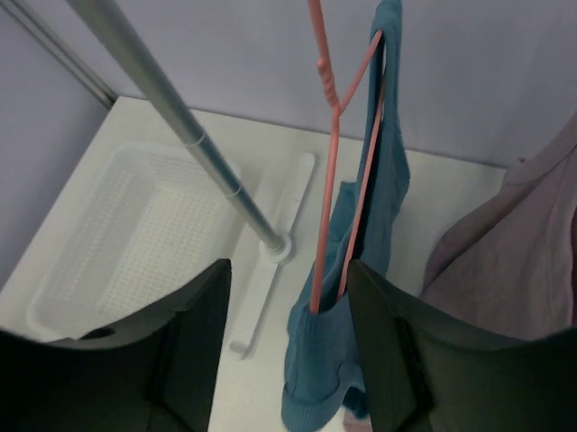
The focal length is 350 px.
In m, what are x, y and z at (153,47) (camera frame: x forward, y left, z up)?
(0.612, 0.242, 0.303)

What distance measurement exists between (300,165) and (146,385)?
1.949ft

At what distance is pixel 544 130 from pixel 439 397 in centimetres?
55.3

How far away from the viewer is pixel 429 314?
0.087 metres

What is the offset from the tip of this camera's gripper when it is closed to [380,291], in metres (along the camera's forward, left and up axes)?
(-0.046, -0.028, -0.002)

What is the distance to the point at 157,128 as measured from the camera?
0.771 meters

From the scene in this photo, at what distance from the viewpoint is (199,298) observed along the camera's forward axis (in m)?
0.100

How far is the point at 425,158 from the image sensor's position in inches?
24.39

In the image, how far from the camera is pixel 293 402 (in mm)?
188

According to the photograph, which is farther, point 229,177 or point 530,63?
point 530,63

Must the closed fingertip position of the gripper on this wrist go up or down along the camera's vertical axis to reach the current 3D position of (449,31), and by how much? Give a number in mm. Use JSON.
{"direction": "up", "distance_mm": 233}

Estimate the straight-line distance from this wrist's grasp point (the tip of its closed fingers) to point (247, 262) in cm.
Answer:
47.3

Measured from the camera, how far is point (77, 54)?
0.721 meters

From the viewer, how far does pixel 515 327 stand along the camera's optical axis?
338 mm

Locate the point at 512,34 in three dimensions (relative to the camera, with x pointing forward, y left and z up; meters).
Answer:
(0.374, -0.236, 0.199)

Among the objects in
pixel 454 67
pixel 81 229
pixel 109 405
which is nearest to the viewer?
pixel 109 405

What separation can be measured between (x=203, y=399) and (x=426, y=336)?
0.071 m

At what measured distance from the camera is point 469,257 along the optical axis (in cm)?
42.6

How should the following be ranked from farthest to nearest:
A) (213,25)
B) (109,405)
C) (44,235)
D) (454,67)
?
(44,235) > (213,25) > (454,67) > (109,405)

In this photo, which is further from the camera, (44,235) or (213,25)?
(44,235)

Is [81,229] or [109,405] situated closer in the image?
[109,405]

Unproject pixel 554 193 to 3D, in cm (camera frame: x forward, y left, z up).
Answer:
(27.8, -20.9, 2.1)

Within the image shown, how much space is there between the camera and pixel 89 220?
60.5 centimetres

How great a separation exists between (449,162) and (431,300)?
249 mm

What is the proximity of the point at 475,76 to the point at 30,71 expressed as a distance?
0.786m

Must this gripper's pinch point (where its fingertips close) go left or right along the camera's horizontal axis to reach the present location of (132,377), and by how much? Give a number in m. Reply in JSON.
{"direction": "left", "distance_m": 0.025}

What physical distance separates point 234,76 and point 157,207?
0.946 feet
